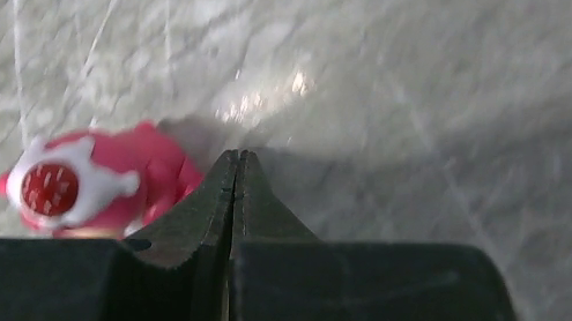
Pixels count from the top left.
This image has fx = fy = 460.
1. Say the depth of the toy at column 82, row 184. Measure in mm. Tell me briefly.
Its depth is about 117 millimetres.
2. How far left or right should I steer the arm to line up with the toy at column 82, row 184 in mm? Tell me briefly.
From here, 39 millimetres to the left.
